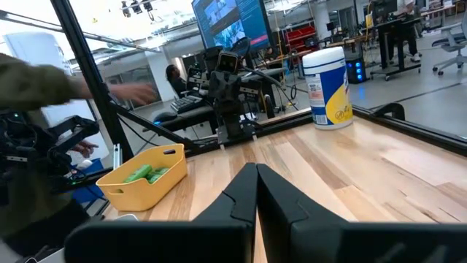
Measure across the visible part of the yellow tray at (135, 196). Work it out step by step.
True size ≈ 20.8 cm
Opposite edges: (110, 203), (184, 155)
Size in the image = √((184 − 110)² + (203 − 155)²) = 88 px
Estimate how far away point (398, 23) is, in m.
4.167
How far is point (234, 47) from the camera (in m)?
1.123
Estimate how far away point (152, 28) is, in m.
5.127
